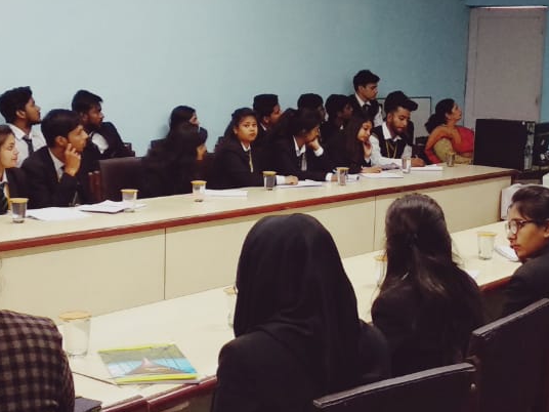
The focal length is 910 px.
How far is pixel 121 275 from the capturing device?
438cm

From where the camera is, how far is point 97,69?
6743 millimetres

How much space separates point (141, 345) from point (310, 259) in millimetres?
791

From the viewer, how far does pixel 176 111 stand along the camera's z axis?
275 inches

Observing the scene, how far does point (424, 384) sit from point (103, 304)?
2821 millimetres

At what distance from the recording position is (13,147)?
473 cm

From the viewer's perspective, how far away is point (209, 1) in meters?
7.43

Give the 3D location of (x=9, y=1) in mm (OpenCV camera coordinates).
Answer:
(-1761, -1361, 6154)

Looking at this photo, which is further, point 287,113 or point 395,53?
point 395,53

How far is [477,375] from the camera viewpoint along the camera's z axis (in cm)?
202

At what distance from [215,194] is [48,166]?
37.4 inches

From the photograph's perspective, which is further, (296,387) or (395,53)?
(395,53)

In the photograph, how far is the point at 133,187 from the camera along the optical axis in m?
5.41

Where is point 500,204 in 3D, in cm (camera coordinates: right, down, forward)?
(171, -1, 686)

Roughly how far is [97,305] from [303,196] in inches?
60.9

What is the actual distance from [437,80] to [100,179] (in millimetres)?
5537

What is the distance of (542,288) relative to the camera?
2841 mm

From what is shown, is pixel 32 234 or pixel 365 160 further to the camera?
pixel 365 160

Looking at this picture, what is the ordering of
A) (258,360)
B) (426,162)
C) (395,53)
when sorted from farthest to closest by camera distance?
(395,53) → (426,162) → (258,360)

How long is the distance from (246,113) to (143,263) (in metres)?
2.02

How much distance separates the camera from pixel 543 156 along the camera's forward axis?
24.0 ft

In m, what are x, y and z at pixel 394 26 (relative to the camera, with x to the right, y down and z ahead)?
(1.22, -1.82, 9.21)

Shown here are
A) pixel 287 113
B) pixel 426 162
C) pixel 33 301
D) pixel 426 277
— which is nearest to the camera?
pixel 426 277
